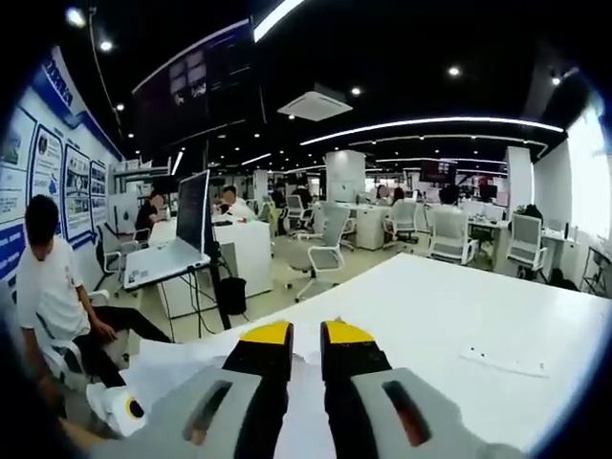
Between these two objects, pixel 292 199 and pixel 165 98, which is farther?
pixel 292 199

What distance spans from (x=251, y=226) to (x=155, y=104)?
1.527 m

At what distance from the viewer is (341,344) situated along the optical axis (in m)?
0.085

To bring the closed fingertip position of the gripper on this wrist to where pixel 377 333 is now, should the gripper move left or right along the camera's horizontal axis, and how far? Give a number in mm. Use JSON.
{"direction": "right", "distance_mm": 155}

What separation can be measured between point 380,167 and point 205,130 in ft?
15.571

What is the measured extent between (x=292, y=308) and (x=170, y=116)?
0.741 metres

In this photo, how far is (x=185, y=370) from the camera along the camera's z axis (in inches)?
10.79

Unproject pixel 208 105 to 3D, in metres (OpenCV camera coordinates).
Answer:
(-0.284, -0.368, 0.452)

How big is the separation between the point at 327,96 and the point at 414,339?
3122 millimetres

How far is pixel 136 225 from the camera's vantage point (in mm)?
2432

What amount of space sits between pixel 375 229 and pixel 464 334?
3211 mm

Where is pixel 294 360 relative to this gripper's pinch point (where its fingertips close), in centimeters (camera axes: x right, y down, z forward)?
(-3.6, 20.3, 21.6)

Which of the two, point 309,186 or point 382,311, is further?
point 309,186

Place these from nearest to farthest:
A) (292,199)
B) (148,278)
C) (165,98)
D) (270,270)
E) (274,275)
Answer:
(148,278)
(165,98)
(270,270)
(274,275)
(292,199)

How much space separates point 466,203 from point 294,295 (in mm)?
3004

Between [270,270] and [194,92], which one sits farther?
[270,270]

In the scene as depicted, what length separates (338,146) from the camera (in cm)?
482.4

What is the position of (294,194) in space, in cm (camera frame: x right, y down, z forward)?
(-26.9, -81.2, 432.6)

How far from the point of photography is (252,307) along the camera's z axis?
1.844 meters

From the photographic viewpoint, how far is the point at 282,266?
2.885 m

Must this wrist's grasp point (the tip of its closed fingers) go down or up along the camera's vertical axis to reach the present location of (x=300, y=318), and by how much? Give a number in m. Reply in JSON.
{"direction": "down", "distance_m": 0.171}

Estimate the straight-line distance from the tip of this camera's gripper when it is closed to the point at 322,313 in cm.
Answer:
42.2

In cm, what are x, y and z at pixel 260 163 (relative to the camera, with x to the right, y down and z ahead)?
(-113.4, -168.3, 470.5)

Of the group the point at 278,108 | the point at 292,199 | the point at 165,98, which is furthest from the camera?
the point at 292,199

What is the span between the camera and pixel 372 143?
4.653 metres

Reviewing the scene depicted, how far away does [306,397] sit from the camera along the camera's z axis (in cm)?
25.3

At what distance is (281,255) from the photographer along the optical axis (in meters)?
3.307
